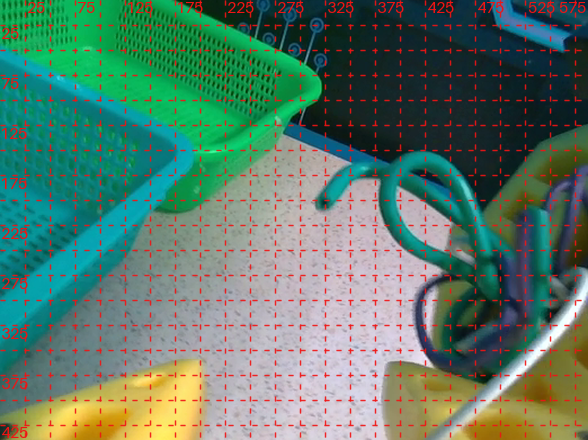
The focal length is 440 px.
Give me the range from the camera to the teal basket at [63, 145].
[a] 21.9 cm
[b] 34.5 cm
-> [b] 34.5 cm
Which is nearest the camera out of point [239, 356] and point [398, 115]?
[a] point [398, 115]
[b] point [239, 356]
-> [b] point [239, 356]
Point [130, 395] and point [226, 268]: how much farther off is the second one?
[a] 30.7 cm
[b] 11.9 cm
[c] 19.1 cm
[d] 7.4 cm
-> [a] 30.7 cm
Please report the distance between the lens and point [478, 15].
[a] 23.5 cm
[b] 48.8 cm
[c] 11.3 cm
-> [b] 48.8 cm
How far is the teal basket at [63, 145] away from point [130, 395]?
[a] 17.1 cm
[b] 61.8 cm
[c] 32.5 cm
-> [c] 32.5 cm
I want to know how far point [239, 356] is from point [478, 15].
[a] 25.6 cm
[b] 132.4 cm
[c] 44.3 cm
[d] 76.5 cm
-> [c] 44.3 cm
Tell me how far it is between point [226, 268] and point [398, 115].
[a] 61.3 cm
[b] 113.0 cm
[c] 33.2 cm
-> [c] 33.2 cm
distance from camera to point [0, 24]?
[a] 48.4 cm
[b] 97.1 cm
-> [a] 48.4 cm
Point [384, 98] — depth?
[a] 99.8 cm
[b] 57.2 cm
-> [b] 57.2 cm
